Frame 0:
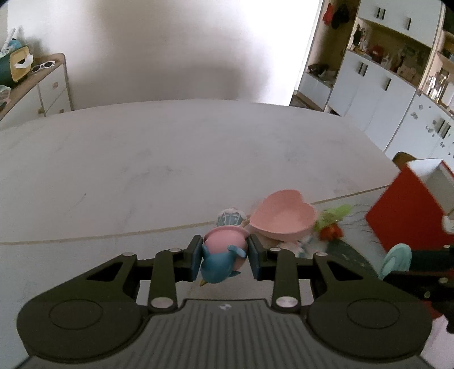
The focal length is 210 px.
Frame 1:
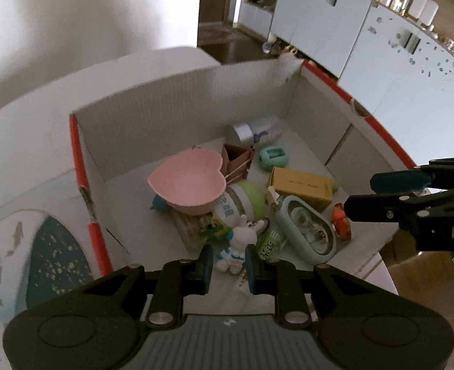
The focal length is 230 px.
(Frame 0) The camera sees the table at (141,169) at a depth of twenty-six centimetres.
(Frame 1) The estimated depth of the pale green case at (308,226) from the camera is twenty-two centimetres.
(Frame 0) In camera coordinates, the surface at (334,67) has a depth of two hundred thirteen centimetres.
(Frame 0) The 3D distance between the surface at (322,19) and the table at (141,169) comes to three hundred one centimetres.
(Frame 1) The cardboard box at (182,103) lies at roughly twenty-four centimetres from the camera.
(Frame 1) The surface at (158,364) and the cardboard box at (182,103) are twenty-four centimetres apart.
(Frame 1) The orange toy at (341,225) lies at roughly twenty-three centimetres from the camera.
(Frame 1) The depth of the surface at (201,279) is nine centimetres.
